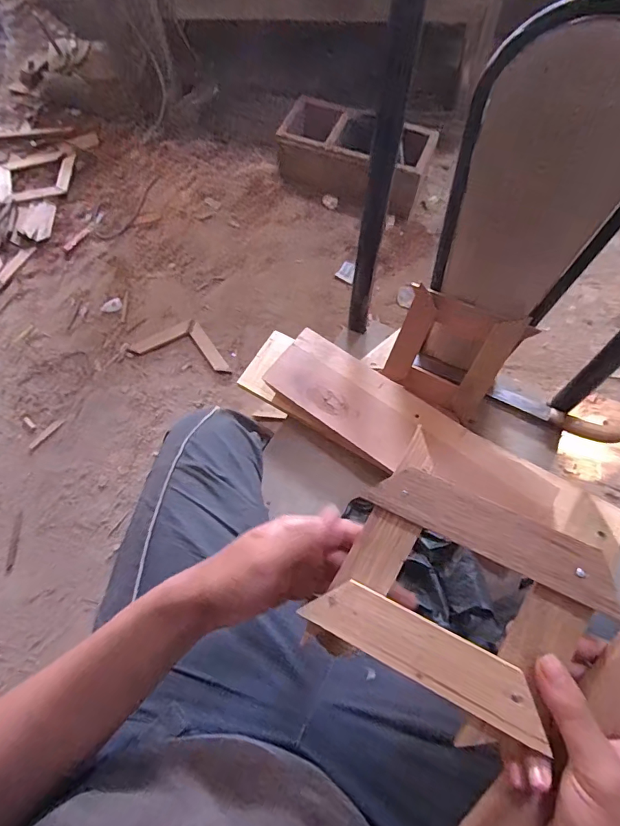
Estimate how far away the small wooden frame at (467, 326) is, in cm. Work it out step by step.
Endpoints: (412, 285), (537, 331)
Physical span ≈ 19.0 cm
Span in the image = √((537 − 412)² + (331 − 285)²) = 133 px
Focal length ≈ 450 px
Depth = focal length × physical span ÷ span in the image = 450 × 19.0 ÷ 133 = 64.3 cm
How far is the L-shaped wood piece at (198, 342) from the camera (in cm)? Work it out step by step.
Endpoints: (127, 348), (232, 371)
Physical span ≈ 29.7 cm
Span in the image = √((232 − 127)² + (371 − 348)²) = 107 px
Depth = focal length × physical span ÷ span in the image = 450 × 29.7 ÷ 107 = 124.9 cm
